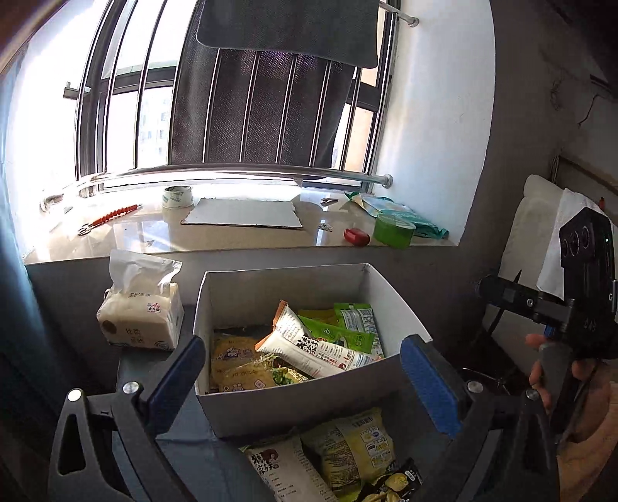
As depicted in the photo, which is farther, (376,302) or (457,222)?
(457,222)

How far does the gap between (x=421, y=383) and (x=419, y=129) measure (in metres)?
0.938

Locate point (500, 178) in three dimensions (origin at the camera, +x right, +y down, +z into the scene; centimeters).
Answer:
(64.4, -29.2, 54.2)

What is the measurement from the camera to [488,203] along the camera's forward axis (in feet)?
1.918

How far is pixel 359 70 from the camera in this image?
2.109 ft

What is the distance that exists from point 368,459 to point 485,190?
766 millimetres

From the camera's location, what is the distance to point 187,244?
15.69 inches

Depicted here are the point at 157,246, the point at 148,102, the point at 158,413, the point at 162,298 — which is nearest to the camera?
the point at 158,413

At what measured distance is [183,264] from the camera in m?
0.382

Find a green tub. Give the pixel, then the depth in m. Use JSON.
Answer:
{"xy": [394, 229], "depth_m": 0.513}

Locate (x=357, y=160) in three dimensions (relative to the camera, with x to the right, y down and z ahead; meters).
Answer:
(0.225, -0.455, 0.930)

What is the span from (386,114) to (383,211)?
55.3 cm

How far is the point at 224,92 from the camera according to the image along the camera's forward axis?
0.577 metres

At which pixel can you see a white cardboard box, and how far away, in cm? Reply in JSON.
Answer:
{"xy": [293, 409], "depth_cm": 22.2}

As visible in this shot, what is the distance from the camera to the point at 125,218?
0.463m

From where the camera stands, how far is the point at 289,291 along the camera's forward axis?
39.6 cm

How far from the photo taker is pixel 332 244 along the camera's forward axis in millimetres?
486

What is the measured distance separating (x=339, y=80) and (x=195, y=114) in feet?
1.691

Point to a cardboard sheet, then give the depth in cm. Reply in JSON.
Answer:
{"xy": [243, 214], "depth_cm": 55.9}

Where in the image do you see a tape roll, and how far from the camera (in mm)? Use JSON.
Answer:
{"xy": [177, 196], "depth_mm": 548}

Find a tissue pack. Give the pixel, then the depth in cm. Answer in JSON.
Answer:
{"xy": [143, 313], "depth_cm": 28.4}

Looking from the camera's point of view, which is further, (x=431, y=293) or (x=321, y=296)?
(x=431, y=293)
